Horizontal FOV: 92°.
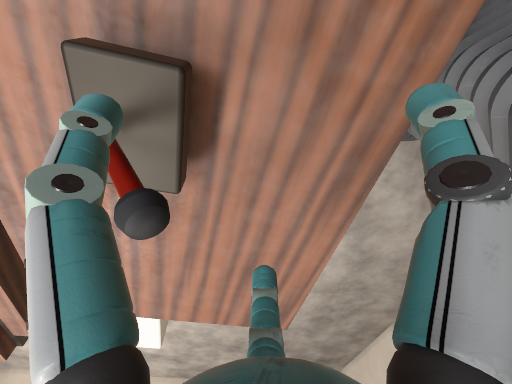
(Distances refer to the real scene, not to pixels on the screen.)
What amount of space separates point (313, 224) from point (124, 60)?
0.42 meters

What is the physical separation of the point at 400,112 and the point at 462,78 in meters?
0.28

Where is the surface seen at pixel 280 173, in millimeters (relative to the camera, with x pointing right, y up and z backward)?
(44, 33, -436)

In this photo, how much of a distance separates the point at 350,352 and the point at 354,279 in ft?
4.89

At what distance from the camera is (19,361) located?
2932 mm

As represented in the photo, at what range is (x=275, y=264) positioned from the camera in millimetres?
588

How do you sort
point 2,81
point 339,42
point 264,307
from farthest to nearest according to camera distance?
1. point 2,81
2. point 339,42
3. point 264,307

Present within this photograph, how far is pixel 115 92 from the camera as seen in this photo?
0.28 metres

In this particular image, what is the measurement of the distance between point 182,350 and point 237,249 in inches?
115.57

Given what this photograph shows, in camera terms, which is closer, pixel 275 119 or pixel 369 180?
pixel 275 119

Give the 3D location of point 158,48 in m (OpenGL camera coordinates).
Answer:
(-0.127, 0.187, -0.320)

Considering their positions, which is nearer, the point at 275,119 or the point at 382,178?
the point at 275,119

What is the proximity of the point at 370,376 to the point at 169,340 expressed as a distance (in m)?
2.24

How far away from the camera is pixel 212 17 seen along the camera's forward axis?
0.30 m

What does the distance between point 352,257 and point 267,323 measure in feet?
6.38

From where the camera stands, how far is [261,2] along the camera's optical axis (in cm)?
29.4

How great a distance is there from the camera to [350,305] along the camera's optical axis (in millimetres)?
2293

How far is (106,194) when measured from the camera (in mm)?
458

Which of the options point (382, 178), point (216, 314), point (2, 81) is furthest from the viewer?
point (382, 178)

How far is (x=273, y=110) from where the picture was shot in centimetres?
37.0

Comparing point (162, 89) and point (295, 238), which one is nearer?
point (162, 89)

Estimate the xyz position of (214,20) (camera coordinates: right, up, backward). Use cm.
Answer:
(-5.1, 21.2, -30.4)

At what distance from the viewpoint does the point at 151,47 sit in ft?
1.05
